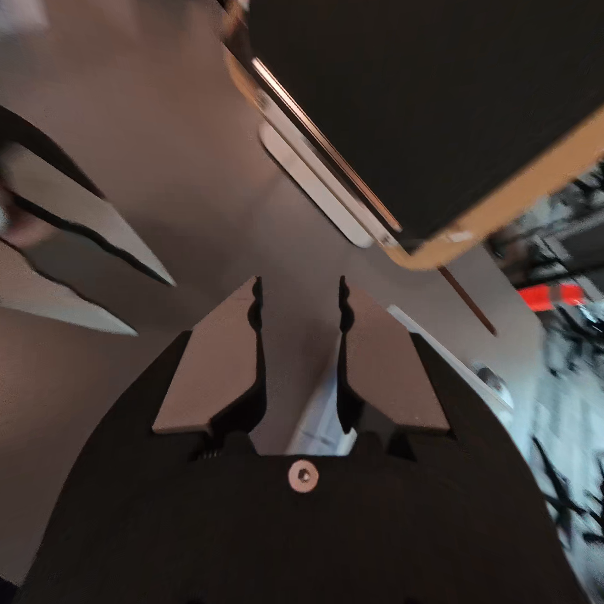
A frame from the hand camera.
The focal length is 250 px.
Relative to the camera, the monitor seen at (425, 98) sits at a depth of 23.5 cm.
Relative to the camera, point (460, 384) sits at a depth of 7.4 cm.
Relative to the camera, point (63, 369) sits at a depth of 21.3 cm.
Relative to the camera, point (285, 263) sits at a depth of 33.4 cm.
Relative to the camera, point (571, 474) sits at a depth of 184.8 cm.
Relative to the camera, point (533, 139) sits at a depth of 23.4 cm.
